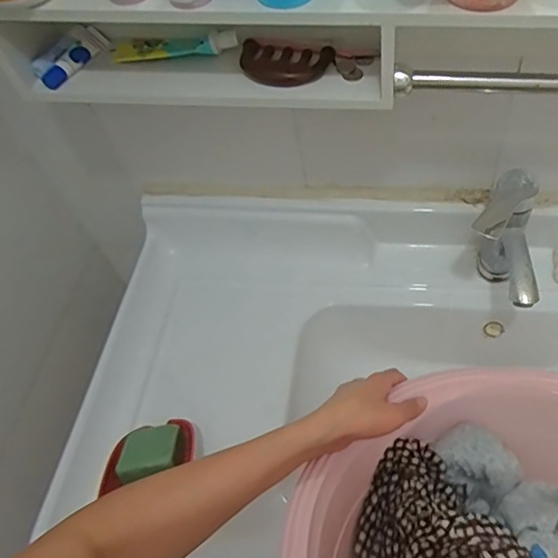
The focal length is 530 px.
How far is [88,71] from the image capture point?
0.577m

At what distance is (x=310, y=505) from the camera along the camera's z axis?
43.5 cm

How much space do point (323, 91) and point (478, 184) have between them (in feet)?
0.912

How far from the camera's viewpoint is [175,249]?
2.654 ft

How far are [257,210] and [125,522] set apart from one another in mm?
477

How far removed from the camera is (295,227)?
2.537ft

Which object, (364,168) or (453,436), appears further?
(364,168)

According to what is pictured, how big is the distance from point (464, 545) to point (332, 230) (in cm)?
44.3

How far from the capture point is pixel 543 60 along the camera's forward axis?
1.695 feet

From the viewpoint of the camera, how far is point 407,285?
0.752 m

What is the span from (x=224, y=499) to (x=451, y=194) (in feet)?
1.562

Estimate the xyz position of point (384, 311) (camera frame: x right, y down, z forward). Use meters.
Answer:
(0.153, 0.047, 0.751)

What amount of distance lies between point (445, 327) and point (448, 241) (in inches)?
4.86

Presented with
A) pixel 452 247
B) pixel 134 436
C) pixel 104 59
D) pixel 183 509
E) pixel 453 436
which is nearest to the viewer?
pixel 183 509

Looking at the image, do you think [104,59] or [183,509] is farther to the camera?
[104,59]

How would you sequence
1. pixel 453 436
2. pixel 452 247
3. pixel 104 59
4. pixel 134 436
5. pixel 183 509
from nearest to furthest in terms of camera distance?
pixel 183 509
pixel 453 436
pixel 104 59
pixel 134 436
pixel 452 247

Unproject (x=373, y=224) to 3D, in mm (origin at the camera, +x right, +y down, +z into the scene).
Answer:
(136, -77, 738)

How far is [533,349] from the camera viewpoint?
0.710 m

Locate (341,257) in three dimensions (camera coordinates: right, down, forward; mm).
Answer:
(92, -31, 757)

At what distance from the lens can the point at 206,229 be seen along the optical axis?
31.52 inches

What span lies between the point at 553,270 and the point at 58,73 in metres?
0.641

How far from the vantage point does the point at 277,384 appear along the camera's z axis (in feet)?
2.485

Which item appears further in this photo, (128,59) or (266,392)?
(266,392)
